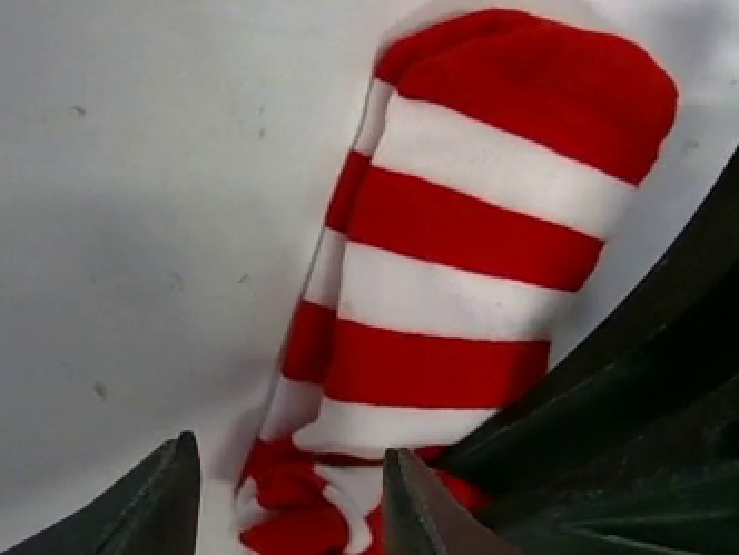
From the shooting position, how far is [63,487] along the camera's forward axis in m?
0.160

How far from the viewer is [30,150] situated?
13.6 cm

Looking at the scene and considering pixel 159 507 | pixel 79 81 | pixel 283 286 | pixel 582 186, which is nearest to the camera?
pixel 159 507

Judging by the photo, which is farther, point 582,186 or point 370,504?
point 582,186

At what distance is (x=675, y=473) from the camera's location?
0.558 feet

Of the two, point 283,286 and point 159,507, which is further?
point 283,286

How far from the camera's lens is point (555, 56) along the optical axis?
0.187m

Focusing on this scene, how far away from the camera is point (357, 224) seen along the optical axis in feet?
0.580

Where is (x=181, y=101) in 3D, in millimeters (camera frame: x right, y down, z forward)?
(-32, -29, 149)

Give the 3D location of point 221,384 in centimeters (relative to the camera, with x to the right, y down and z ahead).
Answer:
(-3.0, 2.2, 17.5)

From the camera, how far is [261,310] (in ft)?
0.573

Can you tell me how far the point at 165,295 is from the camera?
0.524 ft

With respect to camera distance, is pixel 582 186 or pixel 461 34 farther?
pixel 582 186

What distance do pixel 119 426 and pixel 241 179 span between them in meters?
0.052

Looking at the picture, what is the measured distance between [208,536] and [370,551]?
3.7 centimetres

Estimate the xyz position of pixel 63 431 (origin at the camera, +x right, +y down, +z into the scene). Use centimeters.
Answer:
(-5.7, 2.8, 15.6)

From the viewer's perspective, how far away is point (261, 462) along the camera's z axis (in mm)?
183

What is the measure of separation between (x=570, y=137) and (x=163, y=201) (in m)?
0.093

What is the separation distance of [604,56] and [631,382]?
7.1 cm

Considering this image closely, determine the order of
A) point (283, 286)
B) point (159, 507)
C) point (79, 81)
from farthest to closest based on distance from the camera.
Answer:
point (283, 286)
point (79, 81)
point (159, 507)

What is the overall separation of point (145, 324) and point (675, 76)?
150 mm

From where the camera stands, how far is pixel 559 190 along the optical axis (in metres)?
0.201
